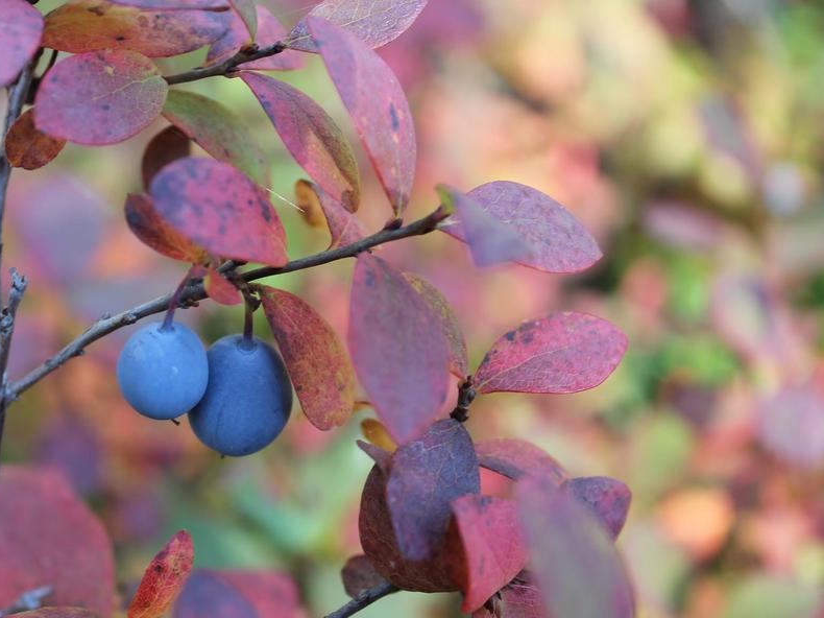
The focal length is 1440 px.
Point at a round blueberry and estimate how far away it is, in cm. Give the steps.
Location: (242, 397)
Edge pixels: (229, 454), (256, 339)
Size in the image = √((256 - 229)² + (454 - 339)²) = 118 px
Real size ≈ 1.0 cm
Distance from the camera = focal length × real size / size in the image = 1440 × 1.0 / 118 = 12.2 cm
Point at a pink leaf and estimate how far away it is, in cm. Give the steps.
Location: (372, 108)
Edge pixels: (317, 16), (407, 201)
Size in the image = √((407 - 317)² + (201 - 16)²) = 206 px
Real size ≈ 1.6 cm
Distance from the camera = focal length × real size / size in the image = 1440 × 1.6 / 206 = 11.2 cm
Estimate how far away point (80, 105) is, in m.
0.113
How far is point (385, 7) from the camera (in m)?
0.122
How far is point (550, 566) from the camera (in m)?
0.095
